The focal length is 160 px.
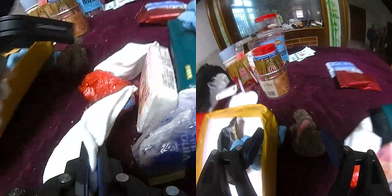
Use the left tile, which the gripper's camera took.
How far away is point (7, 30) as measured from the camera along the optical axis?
108 mm

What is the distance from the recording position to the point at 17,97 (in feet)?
0.76

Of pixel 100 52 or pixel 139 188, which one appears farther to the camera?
pixel 100 52

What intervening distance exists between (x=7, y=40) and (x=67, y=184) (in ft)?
0.38

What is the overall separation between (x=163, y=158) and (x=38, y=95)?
0.23 m

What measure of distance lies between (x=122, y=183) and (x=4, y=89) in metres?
0.15

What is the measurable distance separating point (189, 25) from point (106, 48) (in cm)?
17.9

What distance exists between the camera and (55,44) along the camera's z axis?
424 mm

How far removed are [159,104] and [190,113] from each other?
2.5 centimetres

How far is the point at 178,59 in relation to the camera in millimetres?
129

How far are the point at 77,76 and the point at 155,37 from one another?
0.16m

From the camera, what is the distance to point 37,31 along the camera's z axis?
0.13m

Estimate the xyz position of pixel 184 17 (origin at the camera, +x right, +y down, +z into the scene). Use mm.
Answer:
(87, -82, 129)

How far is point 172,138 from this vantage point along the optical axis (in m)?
0.10

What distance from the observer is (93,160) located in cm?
9.0

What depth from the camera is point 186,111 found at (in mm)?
104

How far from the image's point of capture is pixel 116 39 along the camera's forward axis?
12.16 inches

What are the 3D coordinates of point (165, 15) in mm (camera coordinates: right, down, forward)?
(140, -171, 281)

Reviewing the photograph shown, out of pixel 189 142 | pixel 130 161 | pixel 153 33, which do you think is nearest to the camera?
pixel 189 142

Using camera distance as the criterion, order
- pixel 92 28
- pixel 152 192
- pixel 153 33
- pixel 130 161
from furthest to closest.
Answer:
pixel 92 28 > pixel 153 33 > pixel 130 161 > pixel 152 192

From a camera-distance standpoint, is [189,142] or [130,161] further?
[130,161]

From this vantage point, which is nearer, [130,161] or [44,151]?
[130,161]

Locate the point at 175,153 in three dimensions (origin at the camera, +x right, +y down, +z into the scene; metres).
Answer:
(0.055, 0.038, 0.099)
